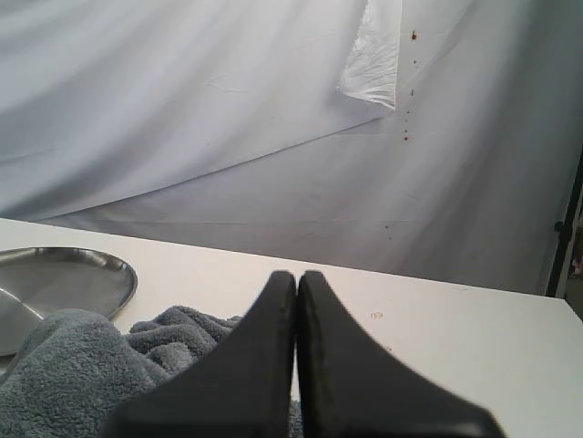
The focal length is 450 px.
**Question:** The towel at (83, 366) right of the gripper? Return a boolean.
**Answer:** False

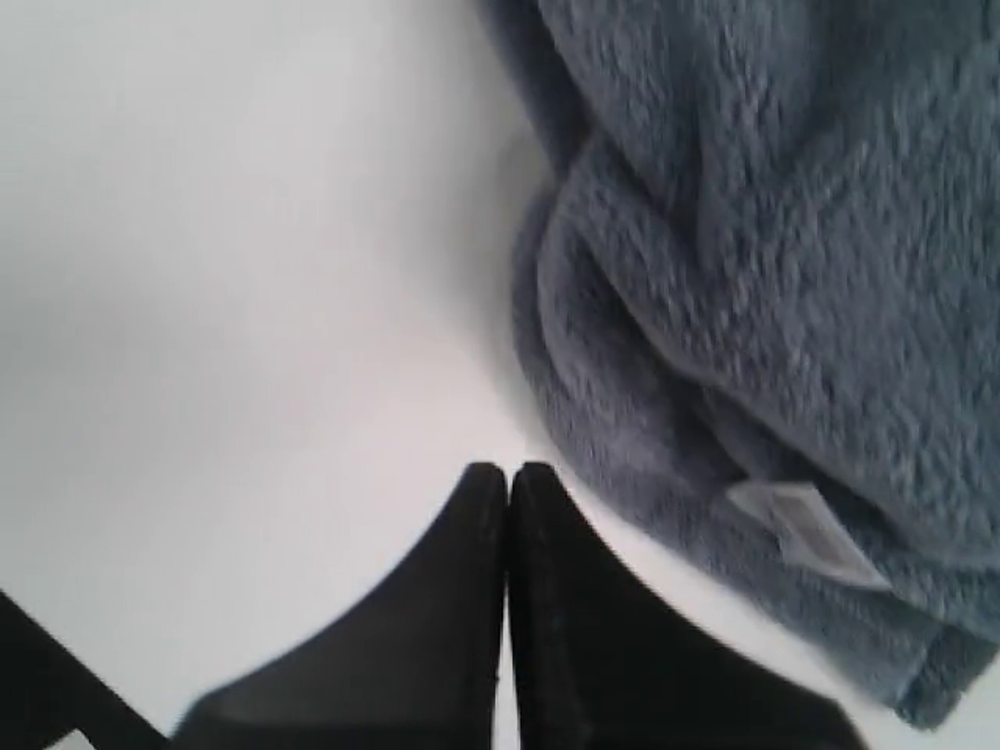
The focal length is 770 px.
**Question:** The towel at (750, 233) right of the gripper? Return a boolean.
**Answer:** True

